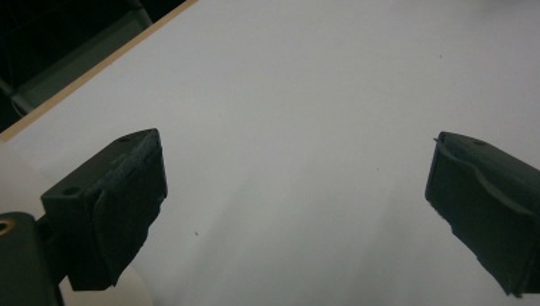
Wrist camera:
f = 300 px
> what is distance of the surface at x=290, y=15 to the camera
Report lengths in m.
Around 0.332 m.
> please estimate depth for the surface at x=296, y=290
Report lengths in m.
The depth is 0.131 m.
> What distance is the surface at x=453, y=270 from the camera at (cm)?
11.7 cm from the camera.
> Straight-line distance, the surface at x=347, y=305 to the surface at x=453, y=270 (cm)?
Close to 4.4 cm.
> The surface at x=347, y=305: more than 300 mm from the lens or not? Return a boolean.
false
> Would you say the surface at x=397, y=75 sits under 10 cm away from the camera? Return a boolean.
false
